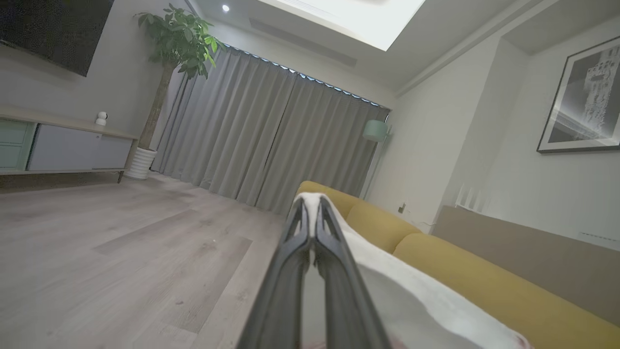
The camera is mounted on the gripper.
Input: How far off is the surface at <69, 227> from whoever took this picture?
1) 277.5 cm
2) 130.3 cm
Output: 2
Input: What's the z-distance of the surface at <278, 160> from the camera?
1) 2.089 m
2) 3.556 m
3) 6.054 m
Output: 2
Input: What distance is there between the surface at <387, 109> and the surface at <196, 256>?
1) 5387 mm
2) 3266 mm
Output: 2
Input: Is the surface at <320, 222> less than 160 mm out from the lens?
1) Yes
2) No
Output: 1
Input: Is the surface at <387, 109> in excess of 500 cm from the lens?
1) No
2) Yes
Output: 1
